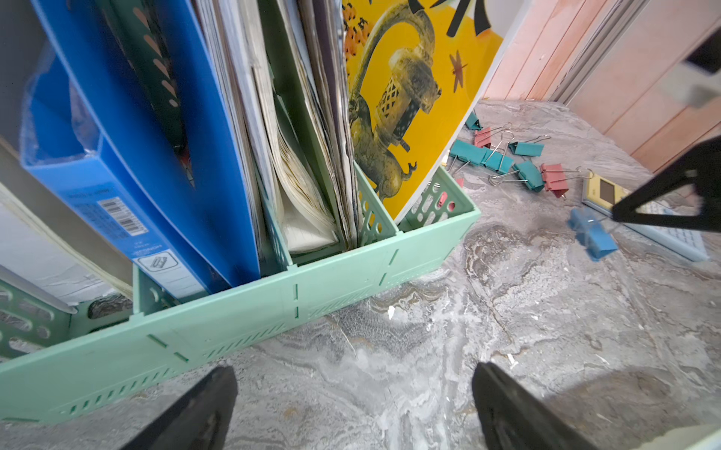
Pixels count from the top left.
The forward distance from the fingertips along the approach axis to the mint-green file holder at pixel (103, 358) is 1.0 inches.
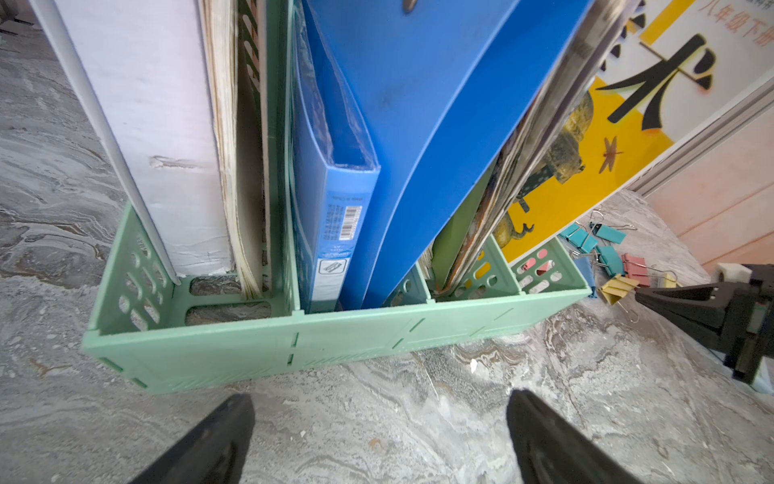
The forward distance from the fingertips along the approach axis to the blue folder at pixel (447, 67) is 0.9 inches.
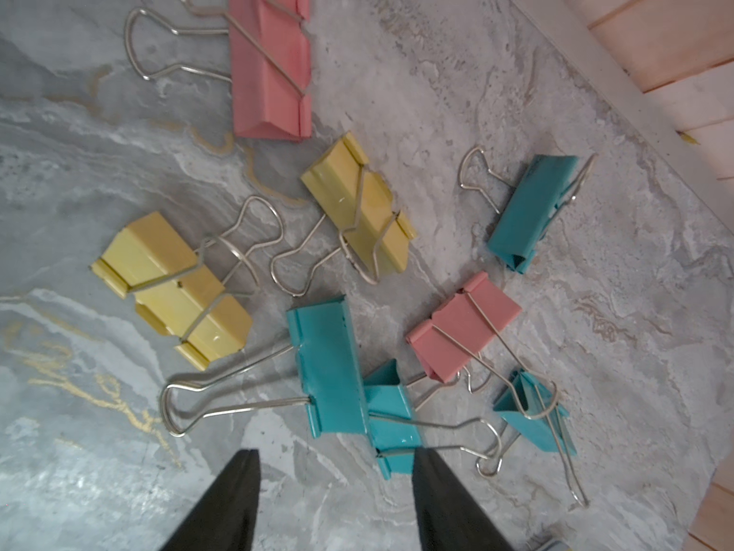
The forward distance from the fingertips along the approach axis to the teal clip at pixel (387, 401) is 1.7 inches.
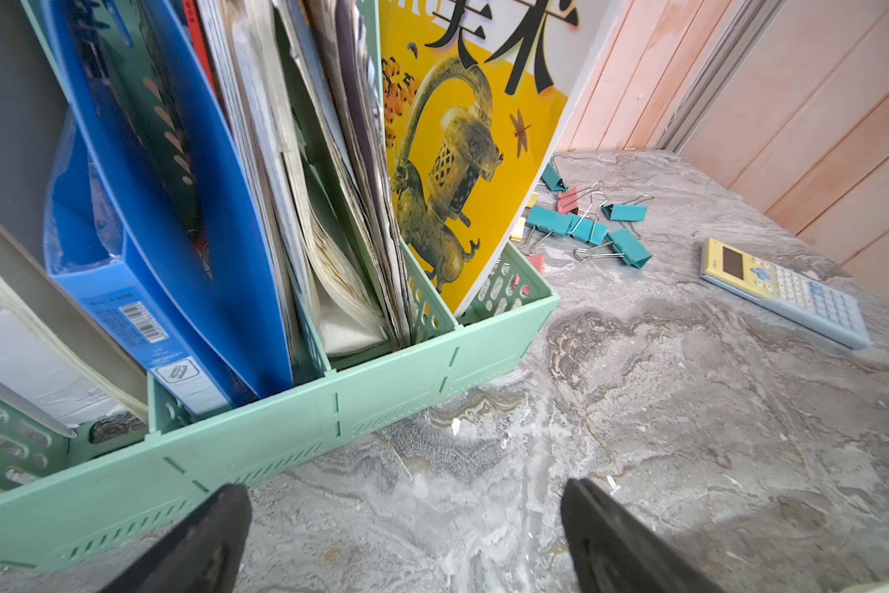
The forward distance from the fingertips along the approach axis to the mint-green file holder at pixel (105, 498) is 1.4 inches.
